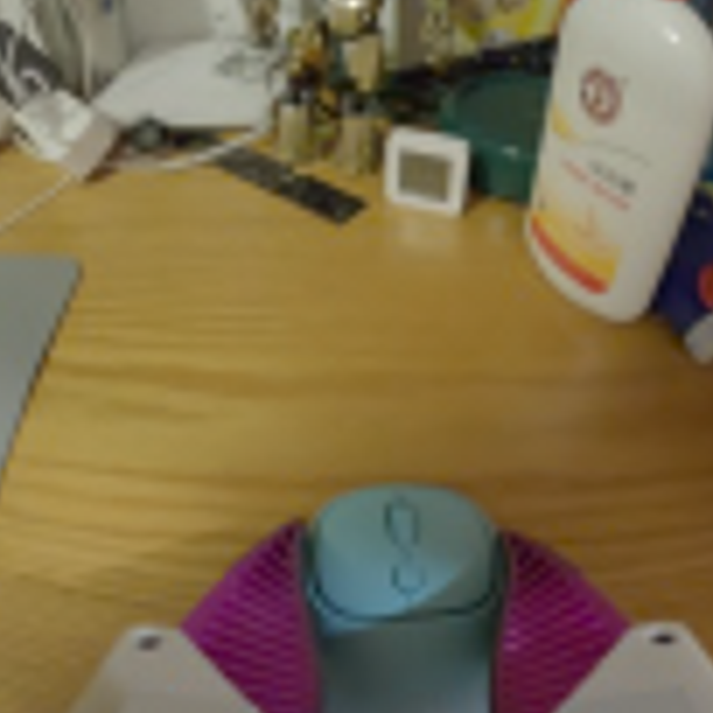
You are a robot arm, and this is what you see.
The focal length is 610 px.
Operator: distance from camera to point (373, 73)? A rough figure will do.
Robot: 322 millimeters
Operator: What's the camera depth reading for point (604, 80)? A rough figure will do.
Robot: 200 millimeters
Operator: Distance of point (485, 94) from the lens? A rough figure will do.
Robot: 363 millimeters
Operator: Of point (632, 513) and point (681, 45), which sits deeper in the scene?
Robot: point (632, 513)
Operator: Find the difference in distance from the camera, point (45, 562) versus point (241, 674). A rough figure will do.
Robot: 106 millimeters
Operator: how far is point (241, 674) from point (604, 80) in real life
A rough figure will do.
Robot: 222 millimeters
